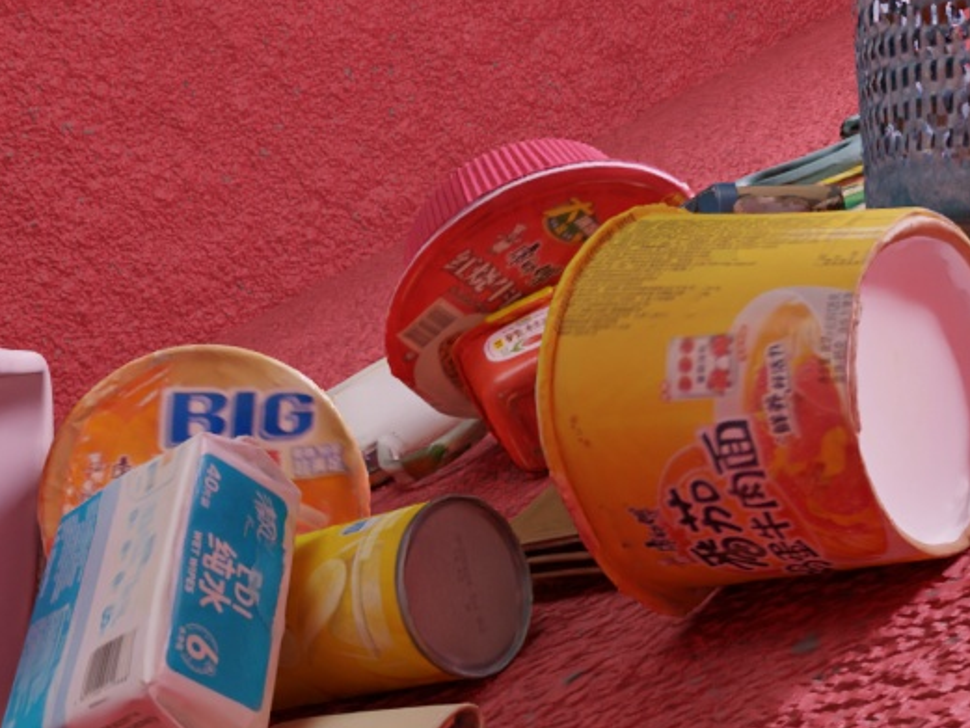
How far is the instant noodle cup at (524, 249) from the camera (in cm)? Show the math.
Opposite edges: (649, 164), (422, 399)
Actual span ≈ 18.2 cm
Span in the image = √((649 − 422)² + (399 − 164)²) = 327 px
Focal length ≈ 1710 px
Distance = focal length × actual span ÷ span in the image = 1710 × 18.2 ÷ 327 = 95.2 cm
